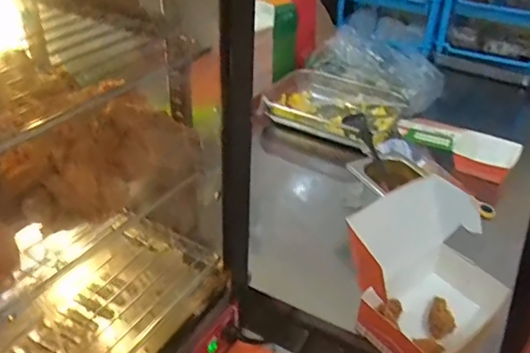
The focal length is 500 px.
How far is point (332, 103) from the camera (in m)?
1.07
